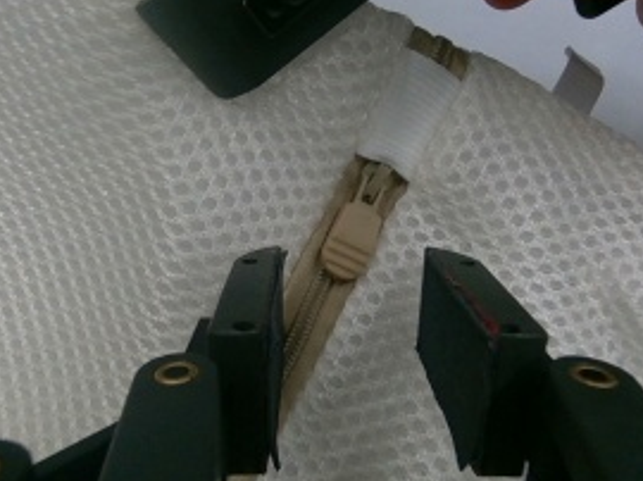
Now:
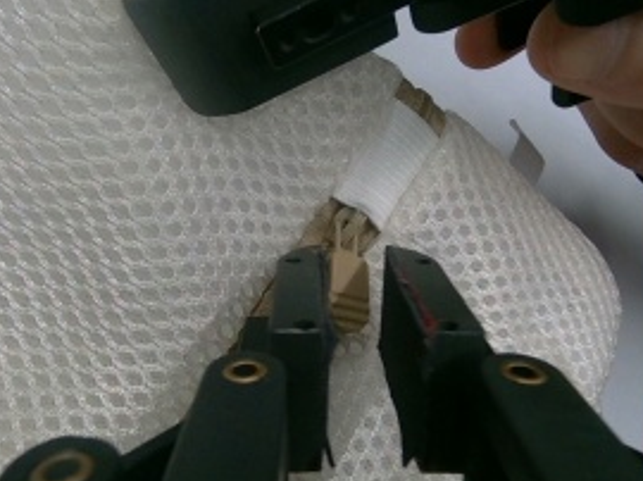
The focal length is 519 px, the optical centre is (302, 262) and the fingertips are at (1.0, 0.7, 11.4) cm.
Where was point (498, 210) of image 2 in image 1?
[532, 144]
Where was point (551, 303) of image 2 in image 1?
[603, 233]
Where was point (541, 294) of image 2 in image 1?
[590, 225]
